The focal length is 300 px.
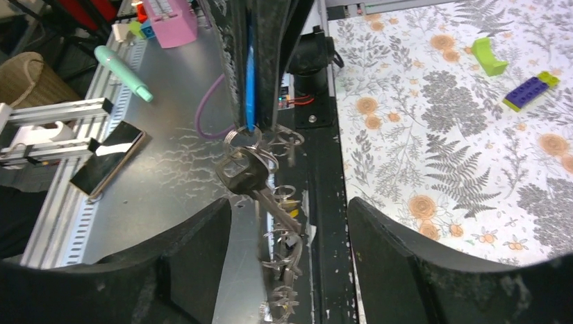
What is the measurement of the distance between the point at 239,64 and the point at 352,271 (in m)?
0.397

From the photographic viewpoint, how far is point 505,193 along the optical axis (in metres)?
0.451

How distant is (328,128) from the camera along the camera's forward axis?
1.836 ft

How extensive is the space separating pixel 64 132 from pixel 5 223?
27.2cm

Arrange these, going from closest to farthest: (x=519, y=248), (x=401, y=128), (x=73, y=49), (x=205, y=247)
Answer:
(x=205, y=247) → (x=519, y=248) → (x=401, y=128) → (x=73, y=49)

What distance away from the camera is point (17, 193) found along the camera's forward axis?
74.7cm

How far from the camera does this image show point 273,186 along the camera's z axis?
52.1 cm

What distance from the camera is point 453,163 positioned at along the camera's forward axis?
48.8 centimetres

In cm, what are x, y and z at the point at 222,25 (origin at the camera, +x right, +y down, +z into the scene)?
(-2.2, -4.8, 10.6)

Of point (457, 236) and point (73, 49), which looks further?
point (73, 49)

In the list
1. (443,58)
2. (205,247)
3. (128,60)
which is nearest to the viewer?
(205,247)

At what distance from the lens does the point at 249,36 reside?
0.358 feet

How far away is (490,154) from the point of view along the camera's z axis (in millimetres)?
484

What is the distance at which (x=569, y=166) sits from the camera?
0.453 metres

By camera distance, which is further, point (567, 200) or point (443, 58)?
point (443, 58)

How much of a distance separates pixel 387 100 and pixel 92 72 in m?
2.233

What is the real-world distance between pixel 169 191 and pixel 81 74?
209.1 centimetres

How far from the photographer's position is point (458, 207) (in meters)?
0.454

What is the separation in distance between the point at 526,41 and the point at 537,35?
28 mm

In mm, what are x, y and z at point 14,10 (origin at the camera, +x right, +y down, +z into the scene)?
(-1983, -1103, 2216)

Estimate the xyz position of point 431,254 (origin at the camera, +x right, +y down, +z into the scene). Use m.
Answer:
(0.037, 0.024, 0.075)

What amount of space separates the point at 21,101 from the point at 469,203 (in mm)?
2063

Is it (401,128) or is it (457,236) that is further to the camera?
(401,128)
